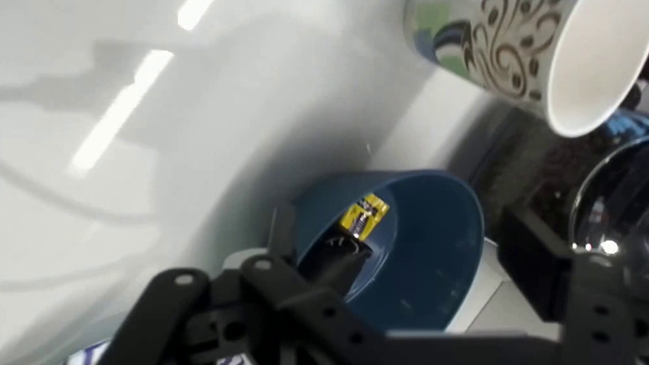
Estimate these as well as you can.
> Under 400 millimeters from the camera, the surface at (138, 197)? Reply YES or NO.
YES
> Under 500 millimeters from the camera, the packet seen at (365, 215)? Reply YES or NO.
YES
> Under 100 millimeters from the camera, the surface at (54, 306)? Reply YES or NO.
NO
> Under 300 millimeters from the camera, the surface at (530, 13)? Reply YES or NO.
YES
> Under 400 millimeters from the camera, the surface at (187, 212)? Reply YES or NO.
YES
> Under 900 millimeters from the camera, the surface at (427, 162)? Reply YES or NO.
YES
